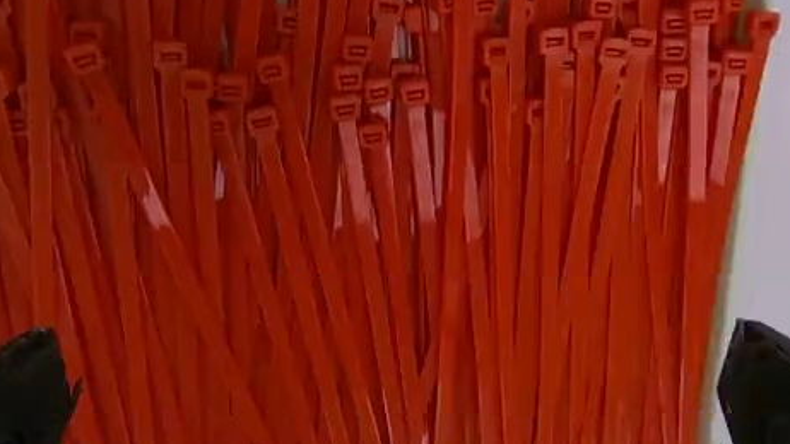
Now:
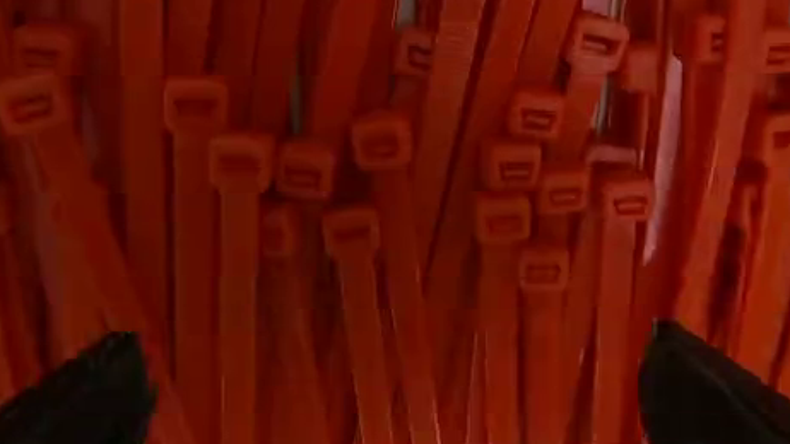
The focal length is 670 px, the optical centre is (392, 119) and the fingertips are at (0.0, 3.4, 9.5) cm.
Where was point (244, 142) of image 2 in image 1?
[197, 72]
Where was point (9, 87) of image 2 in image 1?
[72, 51]
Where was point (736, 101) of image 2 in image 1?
[462, 33]
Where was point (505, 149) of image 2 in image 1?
[342, 68]
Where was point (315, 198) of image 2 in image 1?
[238, 101]
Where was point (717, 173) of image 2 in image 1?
[458, 74]
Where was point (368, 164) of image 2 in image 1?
[266, 81]
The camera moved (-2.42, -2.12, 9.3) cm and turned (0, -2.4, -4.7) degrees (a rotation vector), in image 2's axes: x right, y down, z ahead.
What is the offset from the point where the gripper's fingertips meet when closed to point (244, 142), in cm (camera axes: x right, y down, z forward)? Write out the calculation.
Same point in image 1: (197, 72)
Lens distortion: small
Without the rotation = (197, 72) rotated by (0, 2.4, 4.7) degrees = (231, 58)
Shift in y = 58 - 142 = -84 px
Pixels from centre = 58 - 119 = -61 px
Depth = (focal length * move down - pixels from centre * move ahead) / shift = (670 * (-2.12) - (-61) * 9.3) / (-84) = (-1420.4 - (-567.3)) / (-84) = -853.1 / (-84) = 10.2 cm
Right of the camera = (x - centre x) * depth / focal length = (244 - 392) * 10.2 / 670 = -2.3 cm
Down from the camera = (y - centre y) * depth / focal length = (142 - 119) * 10.2 / 670 = 0.4 cm
Offset = (right, down, depth) - fingertips = (-2.3, 0.4, 10.2) - (0.0, 3.4, 9.5) = (-2.3, -3.0, 0.7) cm
Would the fingertips close on that exact spot? no
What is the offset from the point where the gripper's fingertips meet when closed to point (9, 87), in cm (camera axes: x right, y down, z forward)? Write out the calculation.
Same point in image 1: (72, 51)
Lens distortion: small
Without the rotation = (72, 51) rotated by (0, 2.4, 4.7) degrees = (112, 28)
Shift in x = 112 - 9 = 103 px
Pixels from centre = 112 - 392 = -280 px
Depth = (focal length * move right - pixels from centre * move ahead) / shift = (670 * (-2.42) - (-280) * 9.3) / 103 = (-1621.4 - (-2604)) / 103 = 982.6 / 103 = 9.5 cm
Right of the camera = (x - centre x) * depth / focal length = (9 - 392) * 9.5 / 670 = -5.4 cm
Down from the camera = (y - centre y) * depth / focal length = (87 - 119) * 9.5 / 670 = -0.5 cm
Offset = (right, down, depth) - fingertips = (-5.4, -0.5, 9.5) - (0.0, 3.4, 9.5) = (-5.4, -3.9, 0.0) cm
Would the fingertips close on that exact spot? no
